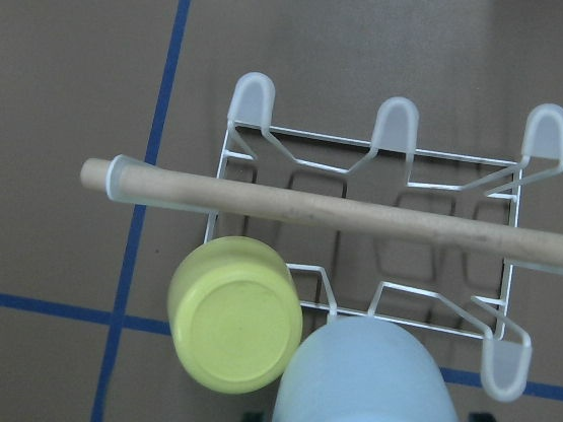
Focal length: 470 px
### Does the yellow cup at <233, 302> fit in 80 millimetres of space side to side? Answer yes or no.
yes

### Give the 3D distance separating the wooden dowel at <542, 249> and the yellow cup at <233, 302>. Roughly is fine. Don't use digits.
one hundred thirty-two millimetres

### What's the camera's distance to the yellow cup at <233, 302>? Roughly is fine. Don't use digits.
two hundred eight millimetres

### Say the depth of the wooden dowel at <542, 249>. Roughly is fine. Don't use digits.
one hundred eighty-six millimetres

